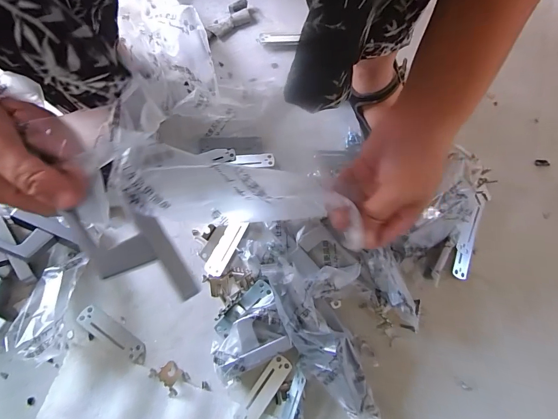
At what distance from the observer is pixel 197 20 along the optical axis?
0.418 m

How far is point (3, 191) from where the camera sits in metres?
0.209

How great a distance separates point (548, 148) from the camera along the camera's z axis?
0.507m

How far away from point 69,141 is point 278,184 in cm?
16.8

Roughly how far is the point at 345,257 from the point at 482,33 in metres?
0.264

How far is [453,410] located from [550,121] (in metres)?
0.462

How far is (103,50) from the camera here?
234 mm

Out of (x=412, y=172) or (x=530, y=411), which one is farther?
(x=530, y=411)

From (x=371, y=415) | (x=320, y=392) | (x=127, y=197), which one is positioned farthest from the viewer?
(x=320, y=392)

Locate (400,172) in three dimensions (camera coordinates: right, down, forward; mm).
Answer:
(94, -29, 252)

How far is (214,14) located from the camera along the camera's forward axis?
1.738 feet

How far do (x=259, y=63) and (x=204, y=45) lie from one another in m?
0.117

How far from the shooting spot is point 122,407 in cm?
38.0

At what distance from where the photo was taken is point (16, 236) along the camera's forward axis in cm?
41.1

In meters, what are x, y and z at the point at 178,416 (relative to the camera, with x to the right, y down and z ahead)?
(-0.127, 0.259, 0.386)

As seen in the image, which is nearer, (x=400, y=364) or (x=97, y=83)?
(x=97, y=83)

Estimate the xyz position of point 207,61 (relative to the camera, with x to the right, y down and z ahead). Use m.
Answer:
(-0.101, -0.207, 0.434)

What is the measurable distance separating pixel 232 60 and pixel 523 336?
585 mm

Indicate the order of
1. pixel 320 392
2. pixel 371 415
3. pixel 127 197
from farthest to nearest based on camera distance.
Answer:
pixel 320 392, pixel 371 415, pixel 127 197

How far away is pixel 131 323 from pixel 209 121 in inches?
12.24

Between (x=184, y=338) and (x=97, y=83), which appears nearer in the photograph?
(x=97, y=83)

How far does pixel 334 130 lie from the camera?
1.623ft

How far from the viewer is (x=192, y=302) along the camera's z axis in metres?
0.424
